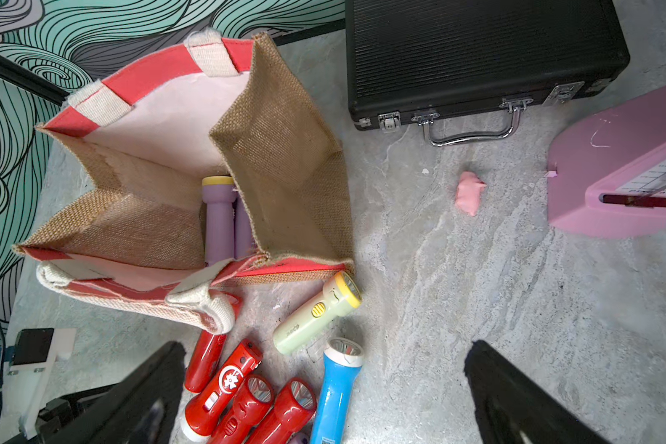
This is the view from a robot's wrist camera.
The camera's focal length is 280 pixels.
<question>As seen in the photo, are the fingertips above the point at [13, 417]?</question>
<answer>yes</answer>
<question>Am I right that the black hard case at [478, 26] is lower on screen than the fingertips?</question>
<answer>no</answer>
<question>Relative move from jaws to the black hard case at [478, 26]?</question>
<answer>right: 7.7 inches; up: 4.2 inches; forward: 13.5 inches</answer>
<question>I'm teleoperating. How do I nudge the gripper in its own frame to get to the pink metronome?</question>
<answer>right: 9.9 inches; up: 0.4 inches; forward: 6.1 inches</answer>
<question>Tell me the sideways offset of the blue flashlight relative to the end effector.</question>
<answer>right: 1.1 inches</answer>
